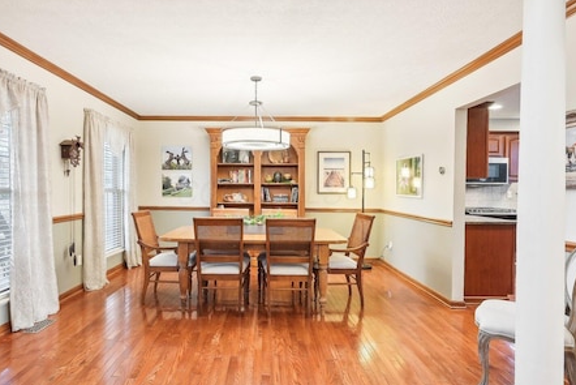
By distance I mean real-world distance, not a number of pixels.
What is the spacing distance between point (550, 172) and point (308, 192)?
181 inches

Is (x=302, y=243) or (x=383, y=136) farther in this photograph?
(x=383, y=136)

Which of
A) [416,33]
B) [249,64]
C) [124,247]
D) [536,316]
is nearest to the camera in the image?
[536,316]

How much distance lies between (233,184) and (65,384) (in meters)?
4.25

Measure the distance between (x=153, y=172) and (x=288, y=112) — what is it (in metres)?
2.48

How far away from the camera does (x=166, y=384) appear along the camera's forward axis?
230cm

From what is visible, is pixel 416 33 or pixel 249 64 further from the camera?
pixel 249 64

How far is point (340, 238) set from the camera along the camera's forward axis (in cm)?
390

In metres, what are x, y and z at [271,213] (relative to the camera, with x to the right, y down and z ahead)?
(-0.28, 0.33, 5.91)

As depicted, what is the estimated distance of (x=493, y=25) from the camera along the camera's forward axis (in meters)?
2.86

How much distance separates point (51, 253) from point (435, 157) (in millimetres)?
4187

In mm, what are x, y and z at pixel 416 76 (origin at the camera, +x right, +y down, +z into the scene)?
(1349, -1237, 4123)

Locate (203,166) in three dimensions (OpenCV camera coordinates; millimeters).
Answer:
(-1445, -445, 6294)

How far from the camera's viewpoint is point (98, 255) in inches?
172

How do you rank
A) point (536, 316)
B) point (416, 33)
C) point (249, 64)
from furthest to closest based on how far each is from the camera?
1. point (249, 64)
2. point (416, 33)
3. point (536, 316)

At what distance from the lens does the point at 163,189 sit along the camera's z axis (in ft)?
20.5

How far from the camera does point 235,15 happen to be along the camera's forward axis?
2529 mm

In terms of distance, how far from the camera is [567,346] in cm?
210

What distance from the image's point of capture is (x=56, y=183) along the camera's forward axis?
12.2ft

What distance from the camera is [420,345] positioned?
3081 millimetres

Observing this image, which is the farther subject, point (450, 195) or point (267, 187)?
point (267, 187)

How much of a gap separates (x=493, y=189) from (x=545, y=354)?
14.9ft

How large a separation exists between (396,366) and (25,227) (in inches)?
124
